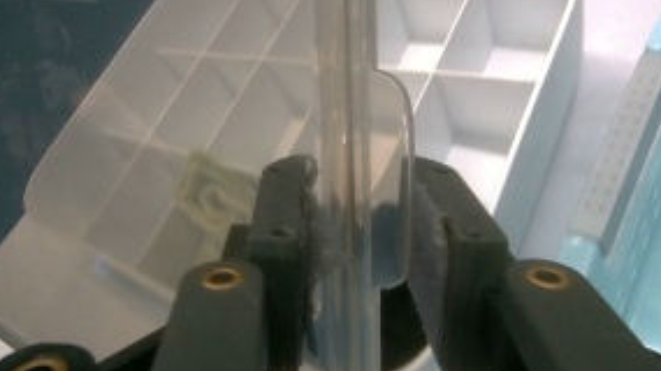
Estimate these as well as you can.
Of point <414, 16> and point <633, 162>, point <633, 162> is higher.
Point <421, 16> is 0.020 m above the tabletop.
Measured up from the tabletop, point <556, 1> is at 0.032 m.
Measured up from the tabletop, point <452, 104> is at 0.030 m.
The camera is 0.252 m above the tabletop.
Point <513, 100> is 0.037 m above the tabletop.
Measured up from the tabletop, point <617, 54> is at 0.000 m.
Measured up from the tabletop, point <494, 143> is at 0.000 m.
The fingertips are 0.161 m off the tabletop.
